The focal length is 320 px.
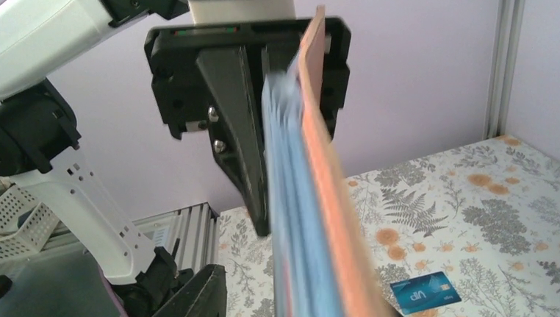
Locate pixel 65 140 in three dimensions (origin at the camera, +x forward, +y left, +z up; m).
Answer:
(0.359, 0.249, 0.021)

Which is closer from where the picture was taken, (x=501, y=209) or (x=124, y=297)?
(x=124, y=297)

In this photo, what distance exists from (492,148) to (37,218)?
3.719ft

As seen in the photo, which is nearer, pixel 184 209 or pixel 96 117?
pixel 96 117

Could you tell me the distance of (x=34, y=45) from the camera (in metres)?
0.258

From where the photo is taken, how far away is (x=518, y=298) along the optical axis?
43.2cm

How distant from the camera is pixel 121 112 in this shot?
657mm

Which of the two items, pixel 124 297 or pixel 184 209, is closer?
pixel 124 297

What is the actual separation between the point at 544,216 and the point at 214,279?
0.647m

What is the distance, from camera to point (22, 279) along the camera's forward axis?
0.709 meters

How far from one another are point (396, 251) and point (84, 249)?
709mm

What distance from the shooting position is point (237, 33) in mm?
146

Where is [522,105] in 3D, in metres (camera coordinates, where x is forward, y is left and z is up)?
(0.688, -0.522, 0.114)

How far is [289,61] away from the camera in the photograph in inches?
5.41

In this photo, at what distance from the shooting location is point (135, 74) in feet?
2.044

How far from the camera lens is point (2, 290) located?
2.229ft

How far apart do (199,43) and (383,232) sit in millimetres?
535

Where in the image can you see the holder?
(321, 209)
